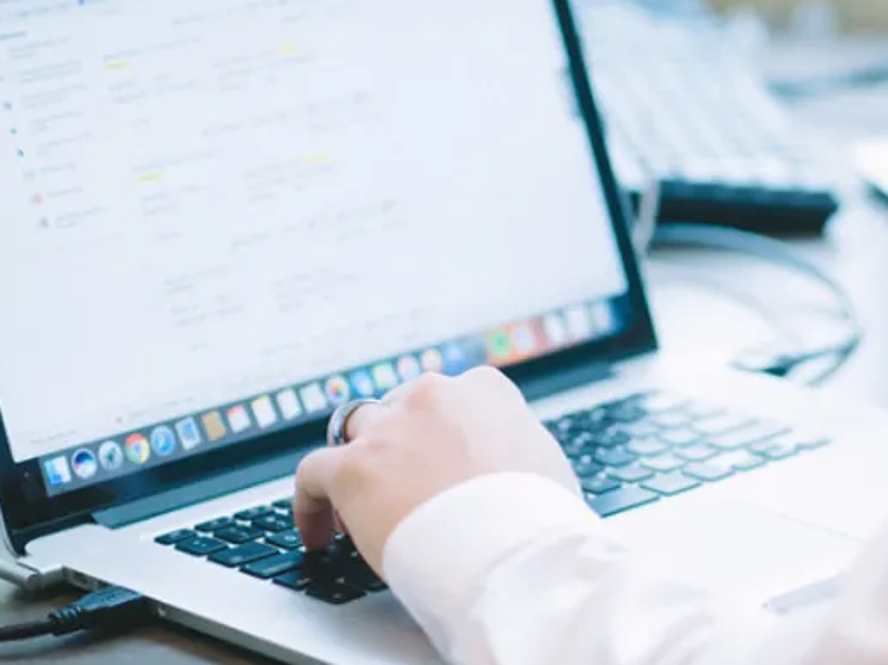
more distant of the laptop keyboard seen at (596, 449) / the shirt cuff:
the laptop keyboard
Distance (the shirt cuff seen at (472, 541), the black cable seen at (48, 625)):
15 centimeters
the laptop depth value:
125 centimeters
the black cable seen at (48, 625) observed depth:
112 centimeters
